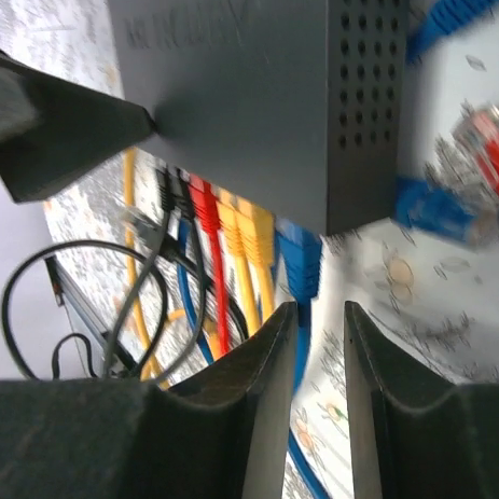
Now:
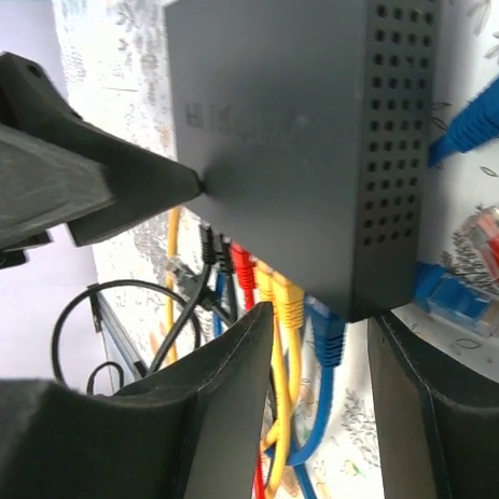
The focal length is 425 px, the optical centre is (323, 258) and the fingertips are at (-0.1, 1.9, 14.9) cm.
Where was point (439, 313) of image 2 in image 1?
[422, 230]
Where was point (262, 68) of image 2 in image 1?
out of view
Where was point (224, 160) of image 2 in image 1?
[175, 85]
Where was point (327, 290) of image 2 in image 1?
[299, 206]
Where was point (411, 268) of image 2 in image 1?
[391, 179]
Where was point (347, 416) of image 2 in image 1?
[326, 358]
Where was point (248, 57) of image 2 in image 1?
out of view
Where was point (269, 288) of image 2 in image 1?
[235, 223]
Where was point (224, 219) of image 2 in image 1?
[181, 157]
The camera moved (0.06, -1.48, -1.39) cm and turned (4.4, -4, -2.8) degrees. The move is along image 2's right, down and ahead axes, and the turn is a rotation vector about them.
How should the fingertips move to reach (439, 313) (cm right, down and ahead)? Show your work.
Same point in image 1: (422, 230)
Lens distortion: small
With the camera's turn undone = (422, 230) rotated by (-4.4, 4, 2.8) degrees = (454, 268)
Parallax in y = 268 − 313 = -45 px
Pixels from centre = 268 − 258 = 10 px
Depth = (focal length × move down − pixels from centre × move ahead) / parallax = (425 × (-1.48) − 10 × (-1.39)) / (-45) = (-629 − (-13.9)) / (-45) = -615.1 / (-45) = 13.7 cm
Right of the camera = (x − centre x) × depth / focal length = (439 − 323) × 13.7 / 425 = 3.7 cm
Down from the camera = (y − centre y) × depth / focal length = (313 − 258) × 13.7 / 425 = 1.8 cm
Offset = (right, down, depth) − fingertips = (3.7, 1.8, 13.7) − (-0.1, 1.9, 14.9) = (3.8, -0.1, -1.2) cm
Between the fingers? maybe
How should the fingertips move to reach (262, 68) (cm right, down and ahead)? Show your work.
Same point in image 1: out of view, so can't triangulate
Depth ≈ 13.6 cm
Right of the camera = (x − centre x) × depth / focal length = (262 − 323) × 13.6 / 425 = -2.0 cm
Down from the camera = (y − centre y) × depth / focal length = (68 − 258) × 13.6 / 425 = -6.1 cm
Offset = (right, down, depth) − fingertips = (-2.0, -6.1, 13.6) − (-0.1, 1.9, 14.9) = (-1.9, -8.0, -1.3) cm
Between the fingers? no
